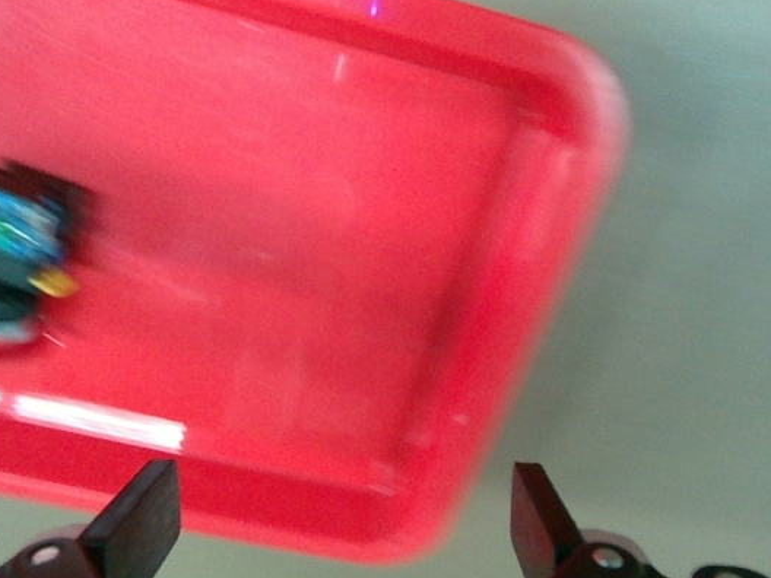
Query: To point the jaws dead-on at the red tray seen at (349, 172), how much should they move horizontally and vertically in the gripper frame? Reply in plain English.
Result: To center the red tray seen at (349, 172) on the tool axis, the gripper moves 0.002 m left and 0.100 m up.
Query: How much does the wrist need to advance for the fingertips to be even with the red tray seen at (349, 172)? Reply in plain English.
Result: Ignoring sideways offset, the red tray seen at (349, 172) is ahead of the fingertips along the approach axis by 0.069 m.
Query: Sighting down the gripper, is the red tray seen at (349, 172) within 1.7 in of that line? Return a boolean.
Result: False
